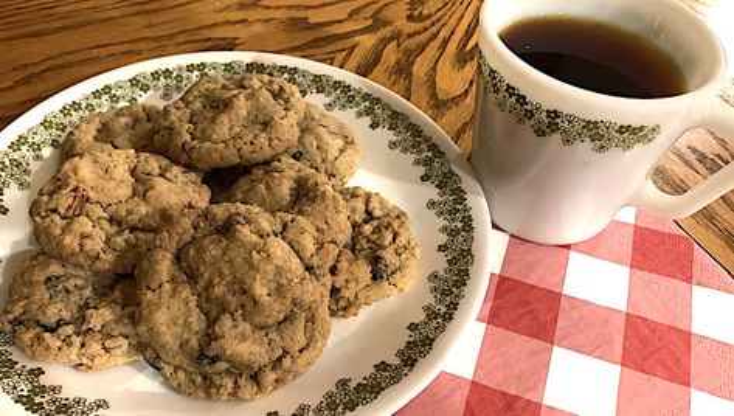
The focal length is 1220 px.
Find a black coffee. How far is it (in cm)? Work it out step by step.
Pixel: (595, 56)
Edge pixels: (502, 31), (685, 81)
Apparent size = sqrt((685 - 502)^2 + (81 - 31)^2) = 190 px
Physical size: about 7.0 cm
Depth = focal length * physical size / apparent size = 1220 * 7.0 / 190 = 44.9 cm
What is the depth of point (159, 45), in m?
0.537
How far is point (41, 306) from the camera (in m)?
0.396
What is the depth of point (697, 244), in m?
0.477
